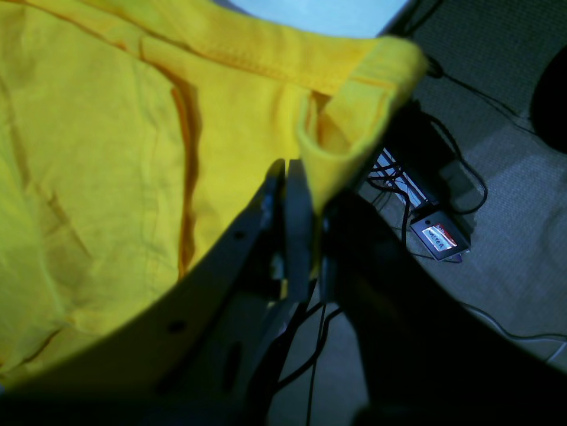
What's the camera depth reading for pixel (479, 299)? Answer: Approximately 0.855 metres
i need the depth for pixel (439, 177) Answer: Approximately 0.703 metres
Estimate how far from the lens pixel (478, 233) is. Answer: Approximately 0.766 metres
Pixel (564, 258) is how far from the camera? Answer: Approximately 0.708 metres
